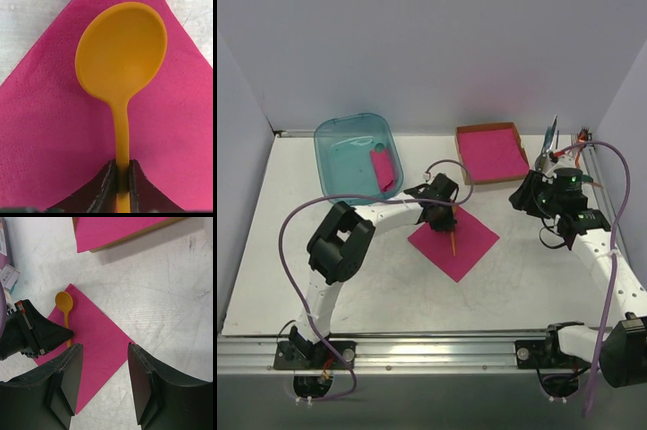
The orange spoon at column 120, row 52 sits 7 centimeters from the gripper's fingertips.
The straight-line distance between the gripper tips and the paper napkin at column 28, row 140 is 6 centimeters.
